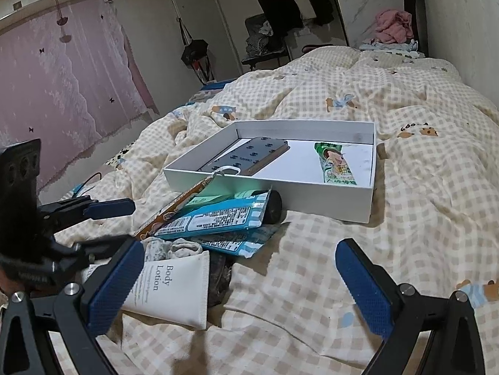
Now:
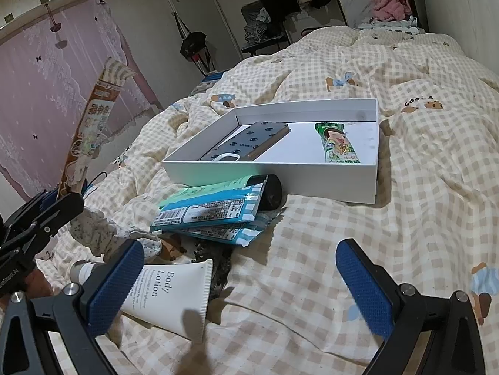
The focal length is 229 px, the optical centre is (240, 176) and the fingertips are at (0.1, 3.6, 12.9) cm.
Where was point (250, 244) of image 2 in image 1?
[252, 256]
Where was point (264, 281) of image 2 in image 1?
[266, 290]
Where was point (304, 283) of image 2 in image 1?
[302, 293]
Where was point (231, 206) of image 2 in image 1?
[237, 214]
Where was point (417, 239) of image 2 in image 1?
[406, 257]
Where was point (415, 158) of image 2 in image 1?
[407, 182]
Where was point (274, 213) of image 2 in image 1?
[274, 227]
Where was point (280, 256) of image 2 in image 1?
[281, 268]
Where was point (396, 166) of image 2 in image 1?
[390, 189]
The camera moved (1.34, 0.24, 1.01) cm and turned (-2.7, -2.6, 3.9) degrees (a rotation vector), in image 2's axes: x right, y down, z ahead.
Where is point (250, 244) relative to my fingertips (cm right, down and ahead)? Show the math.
Match in image 1: (252, 256)
Lens distortion: small
Corrected for the turn = (252, 256) rotated by (2.7, 2.6, -3.9) degrees = (267, 243)
Shift in x = 267 − 250 = 17 px
Pixels from centre = 267 − 240 = 27 px
Depth = (focal length × move right − pixels from centre × move ahead) / shift = (229 × 1.34 − 27 × 1.01) / 17 = (306.86 − 27.27) / 17 = 279.59 / 17 = 16.4 cm
Right of the camera = (x − centre x) × depth / focal length = (250 − 240) × 16.4 / 229 = 0.7 cm
Down from the camera = (y − centre y) × depth / focal length = (244 − 176) × 16.4 / 229 = 4.9 cm
From the fingertips = (right, down, depth) − fingertips = (0.7, 4.9, 16.4) − (0.1, 3.6, 12.9) = (0.6, 1.3, 3.5) cm
Is that point where the fingertips would close? no
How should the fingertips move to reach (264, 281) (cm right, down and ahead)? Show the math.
Match in image 1: (266, 290)
Lens distortion: too large to triangulate
Depth by eye ≈ 12.6 cm
Right of the camera ≈ 1.4 cm
Down from the camera ≈ 6.2 cm
From the fingertips = (right, down, depth) − fingertips = (1.4, 6.2, 12.6) − (0.1, 3.6, 12.9) = (1.3, 2.6, -0.3) cm
Is that point where the fingertips would close? no
